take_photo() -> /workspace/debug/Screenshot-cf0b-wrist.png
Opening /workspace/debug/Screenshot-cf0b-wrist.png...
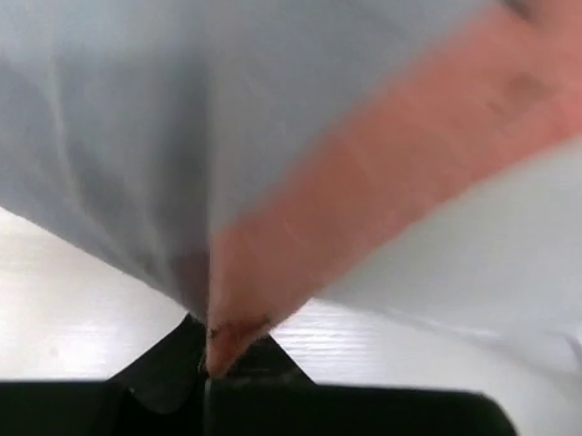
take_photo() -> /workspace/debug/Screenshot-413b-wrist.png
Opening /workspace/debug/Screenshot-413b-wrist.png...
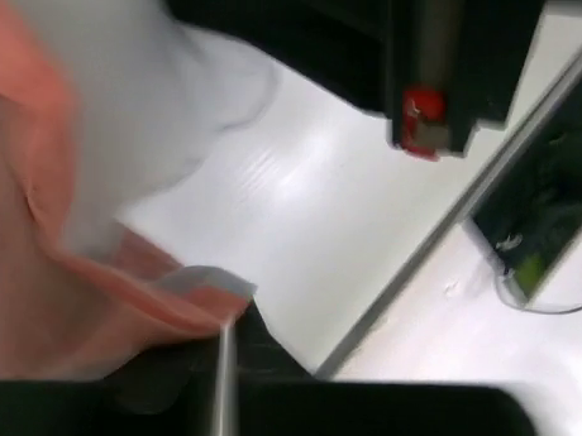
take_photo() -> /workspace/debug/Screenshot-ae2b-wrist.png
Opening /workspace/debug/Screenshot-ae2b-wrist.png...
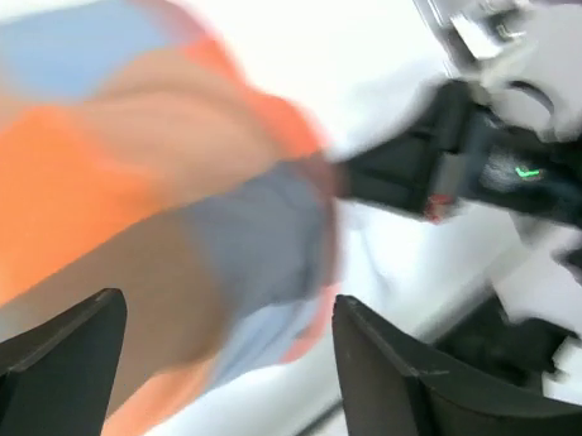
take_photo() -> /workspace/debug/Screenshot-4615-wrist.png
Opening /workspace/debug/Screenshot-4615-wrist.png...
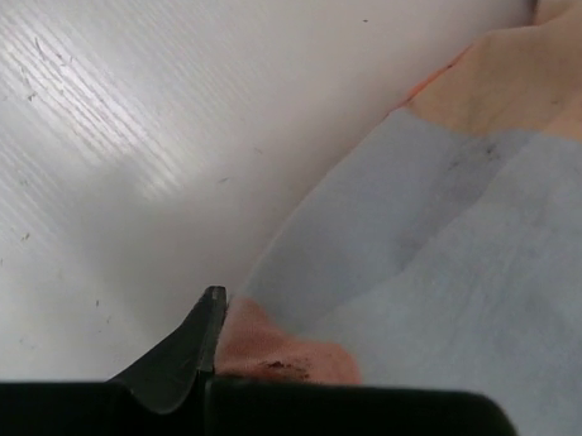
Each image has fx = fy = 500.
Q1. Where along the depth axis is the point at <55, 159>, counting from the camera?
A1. Around 24.9 cm

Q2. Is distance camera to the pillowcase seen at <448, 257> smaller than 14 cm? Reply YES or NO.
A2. NO

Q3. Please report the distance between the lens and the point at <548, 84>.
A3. Around 25.7 cm

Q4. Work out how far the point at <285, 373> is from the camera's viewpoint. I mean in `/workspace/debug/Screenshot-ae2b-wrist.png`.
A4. Around 53.0 cm

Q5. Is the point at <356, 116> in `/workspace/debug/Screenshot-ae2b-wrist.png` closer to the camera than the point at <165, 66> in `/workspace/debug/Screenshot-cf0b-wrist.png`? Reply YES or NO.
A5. NO

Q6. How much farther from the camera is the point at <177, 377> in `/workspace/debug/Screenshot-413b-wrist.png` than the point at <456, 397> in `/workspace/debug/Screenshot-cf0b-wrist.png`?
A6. 4.4 cm

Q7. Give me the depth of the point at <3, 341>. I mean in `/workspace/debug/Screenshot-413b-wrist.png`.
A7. Around 23.8 cm

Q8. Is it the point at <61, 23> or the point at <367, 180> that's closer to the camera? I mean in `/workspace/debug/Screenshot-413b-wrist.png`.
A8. The point at <61, 23>

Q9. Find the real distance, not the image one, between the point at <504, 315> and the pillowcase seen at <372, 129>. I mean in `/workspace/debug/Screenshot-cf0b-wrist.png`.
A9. Around 15.2 cm

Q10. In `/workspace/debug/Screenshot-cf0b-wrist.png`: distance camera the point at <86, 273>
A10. Around 21.8 cm

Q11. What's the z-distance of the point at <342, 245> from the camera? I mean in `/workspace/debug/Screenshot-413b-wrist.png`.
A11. Around 35.9 cm

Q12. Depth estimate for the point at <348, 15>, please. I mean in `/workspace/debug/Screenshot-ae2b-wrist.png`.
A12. Around 61.5 cm

